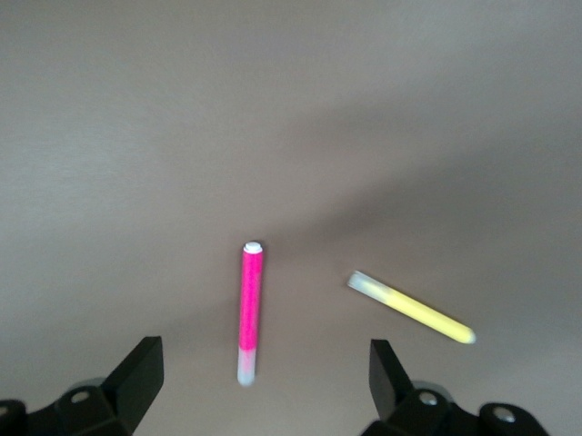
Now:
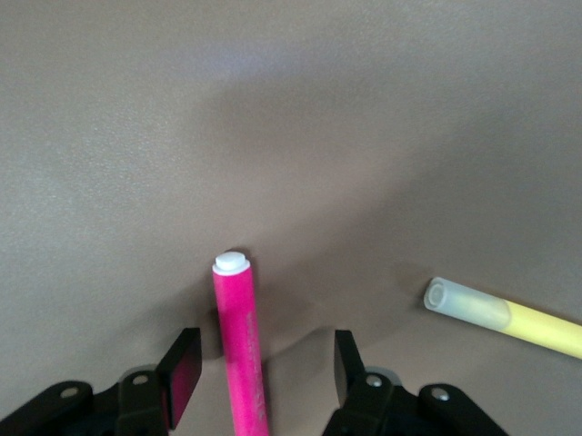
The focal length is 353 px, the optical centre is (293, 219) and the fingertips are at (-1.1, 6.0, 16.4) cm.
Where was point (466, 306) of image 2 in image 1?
[368, 288]
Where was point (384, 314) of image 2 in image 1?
[326, 286]
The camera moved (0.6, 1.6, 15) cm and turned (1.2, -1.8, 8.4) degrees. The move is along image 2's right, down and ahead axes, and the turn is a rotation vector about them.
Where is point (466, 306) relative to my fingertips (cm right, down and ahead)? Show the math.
Match in image 1: (368, 288)
Lens distortion: small
Without the rotation = (368, 288) rotated by (-1.2, 1.8, -8.4) degrees = (390, 284)
Parallax in x = 390 - 466 = -76 px
Pixels from centre = 390 - 293 = 97 px
Depth = (focal length * move right - pixels from centre * move ahead) / parallax = (353 * 0.6 - 97 * 15) / (-76) = (211.8 - 1455) / (-76) = -1243.2 / (-76) = 16.4 cm
Right of the camera = (x - centre x) * depth / focal length = (466 - 293) * 16.4 / 353 = 8.0 cm
Down from the camera = (y - centre y) * depth / focal length = (306 - 219) * 16.4 / 353 = 4.0 cm
From the fingertips = (right, down, depth) - fingertips = (8.0, 4.0, 16.4) - (-1.1, 6.0, 16.4) = (9.1, -2.0, 0.0) cm
Would the fingertips close on that exact spot? no
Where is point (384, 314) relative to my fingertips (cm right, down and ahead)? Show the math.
Match in image 1: (326, 286)
Lens distortion: small
Without the rotation = (326, 286) rotated by (-1.2, 1.8, -8.4) degrees = (347, 288)
Parallax in x = 347 - 384 = -37 px
Pixels from centre = 347 - 293 = 54 px
Depth = (focal length * move right - pixels from centre * move ahead) / parallax = (353 * 0.6 - 54 * 15) / (-37) = (211.8 - 810) / (-37) = -598.2 / (-37) = 16.2 cm
Right of the camera = (x - centre x) * depth / focal length = (384 - 293) * 16.2 / 353 = 4.2 cm
Down from the camera = (y - centre y) * depth / focal length = (314 - 219) * 16.2 / 353 = 4.4 cm
From the fingertips = (right, down, depth) - fingertips = (4.2, 4.4, 16.2) - (-1.1, 6.0, 16.4) = (5.3, -1.6, -0.2) cm
Would the fingertips close on that exact spot? no
